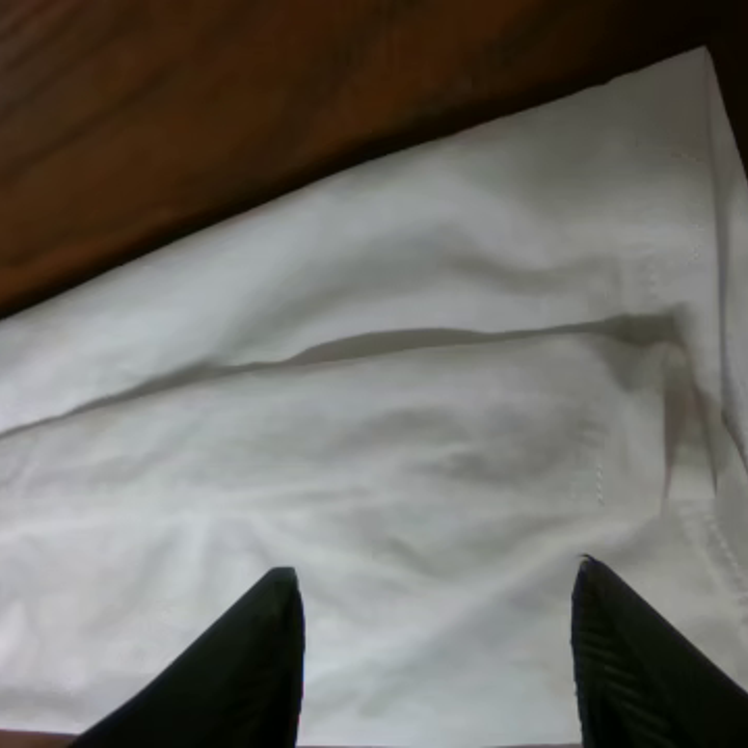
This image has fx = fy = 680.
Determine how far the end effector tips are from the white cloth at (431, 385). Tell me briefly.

I'd put it at 9.6cm.

